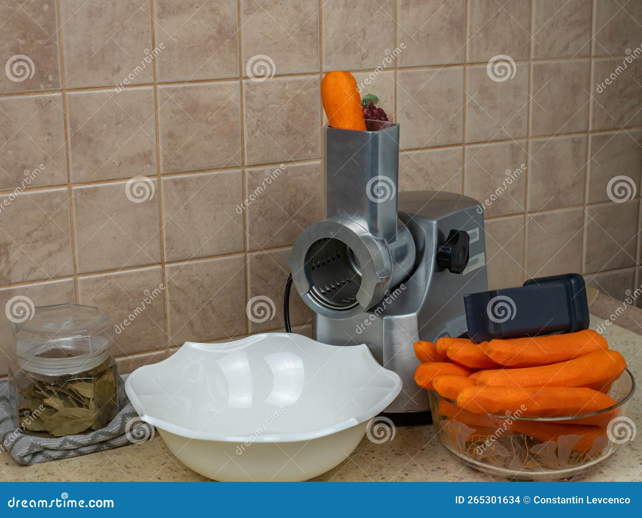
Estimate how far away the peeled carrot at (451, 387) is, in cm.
132.5
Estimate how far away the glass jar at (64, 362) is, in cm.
138.5
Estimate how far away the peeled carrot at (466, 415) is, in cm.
132.1
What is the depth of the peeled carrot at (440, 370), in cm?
134.6
